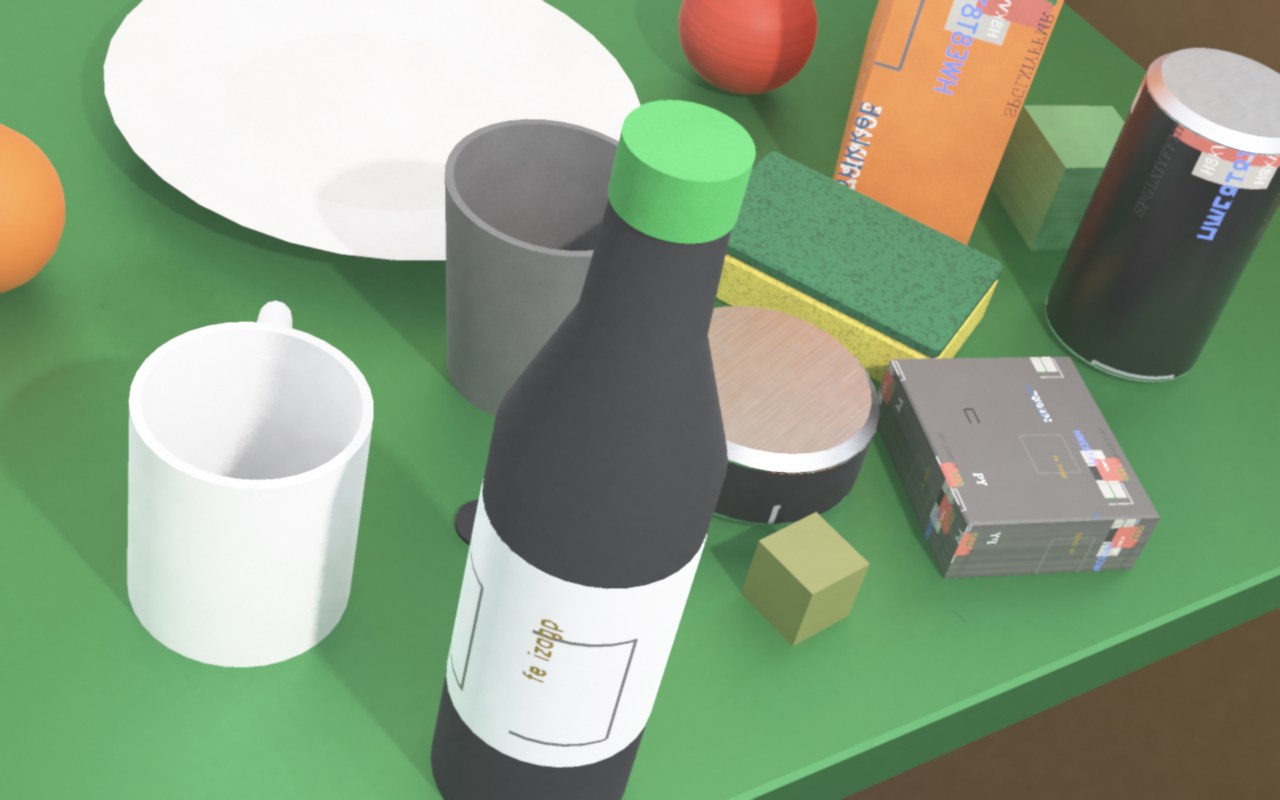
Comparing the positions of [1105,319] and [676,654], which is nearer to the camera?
[676,654]

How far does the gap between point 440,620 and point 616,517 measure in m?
0.17

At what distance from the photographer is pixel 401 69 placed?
811 millimetres

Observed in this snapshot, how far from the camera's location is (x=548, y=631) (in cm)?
47.8

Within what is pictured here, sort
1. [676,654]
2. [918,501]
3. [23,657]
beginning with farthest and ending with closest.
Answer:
[918,501]
[676,654]
[23,657]

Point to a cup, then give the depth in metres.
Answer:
(504, 273), 0.616 metres

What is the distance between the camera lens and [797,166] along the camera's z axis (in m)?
0.77

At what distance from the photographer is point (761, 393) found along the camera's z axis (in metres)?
0.65

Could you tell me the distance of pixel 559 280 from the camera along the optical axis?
2.016ft

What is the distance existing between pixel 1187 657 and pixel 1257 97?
2.060ft

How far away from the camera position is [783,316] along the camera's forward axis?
687mm

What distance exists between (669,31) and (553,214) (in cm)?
23.7

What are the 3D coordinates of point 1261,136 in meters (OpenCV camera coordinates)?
(0.225, -0.095, 0.676)

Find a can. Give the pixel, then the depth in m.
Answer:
[787, 415], 0.648 m

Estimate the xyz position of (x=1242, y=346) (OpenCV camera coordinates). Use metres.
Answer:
(0.255, -0.023, 0.789)

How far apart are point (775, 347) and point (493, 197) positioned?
115mm

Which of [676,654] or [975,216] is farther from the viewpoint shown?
[975,216]

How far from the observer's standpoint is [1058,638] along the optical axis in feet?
2.11

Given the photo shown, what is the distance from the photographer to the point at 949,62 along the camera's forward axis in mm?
737
